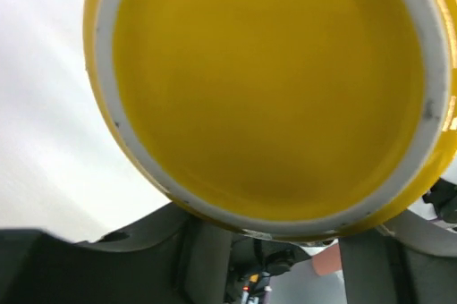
how much distance between gripper fingers and the yellow mug
8.7 cm

